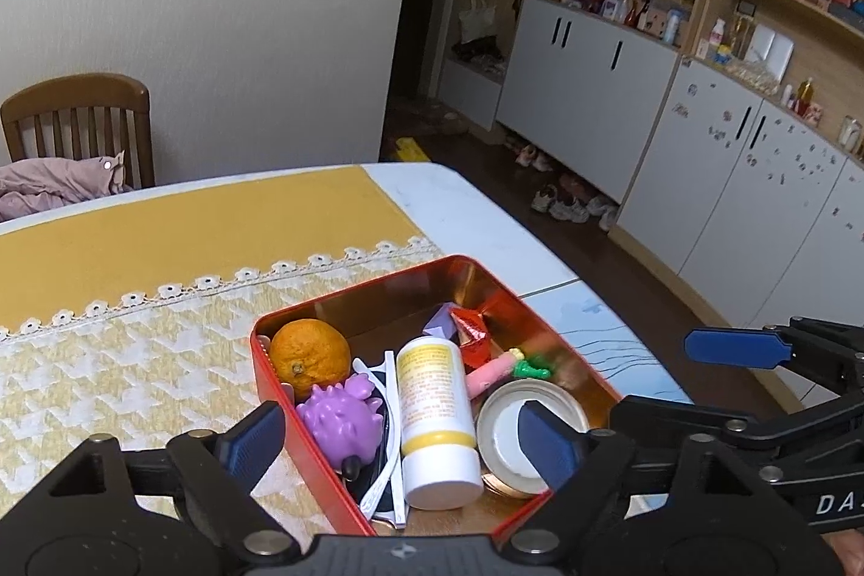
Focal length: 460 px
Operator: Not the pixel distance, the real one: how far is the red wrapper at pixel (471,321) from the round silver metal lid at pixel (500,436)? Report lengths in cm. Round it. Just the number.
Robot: 10
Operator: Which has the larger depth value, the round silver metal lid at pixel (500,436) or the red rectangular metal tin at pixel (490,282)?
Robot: red rectangular metal tin
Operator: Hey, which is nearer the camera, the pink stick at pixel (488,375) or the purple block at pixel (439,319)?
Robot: pink stick
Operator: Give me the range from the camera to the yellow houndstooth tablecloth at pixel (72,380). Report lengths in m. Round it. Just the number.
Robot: 0.28
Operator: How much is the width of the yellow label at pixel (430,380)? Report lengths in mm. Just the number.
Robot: 34
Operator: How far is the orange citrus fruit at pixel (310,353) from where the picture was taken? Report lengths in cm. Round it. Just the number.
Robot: 27
